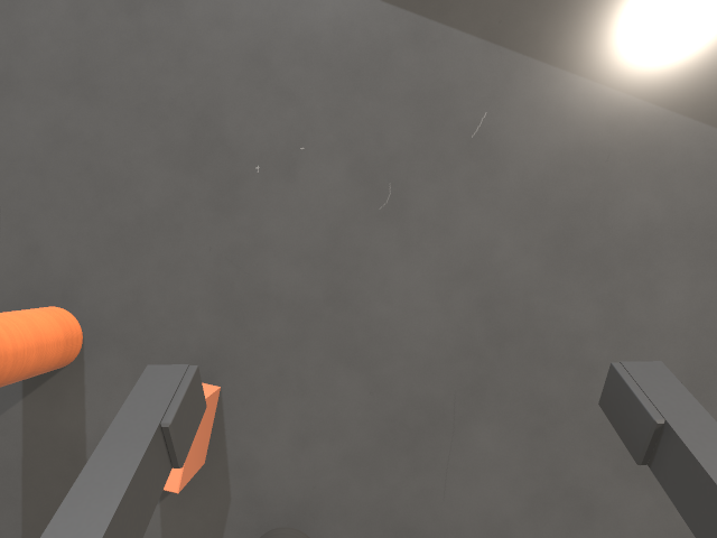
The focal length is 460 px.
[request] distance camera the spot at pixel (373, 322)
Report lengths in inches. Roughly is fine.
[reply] Around 12 in
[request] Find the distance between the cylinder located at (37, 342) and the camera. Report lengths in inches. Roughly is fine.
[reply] Around 10 in
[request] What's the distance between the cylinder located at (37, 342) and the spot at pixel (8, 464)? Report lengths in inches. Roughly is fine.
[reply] Around 4 in
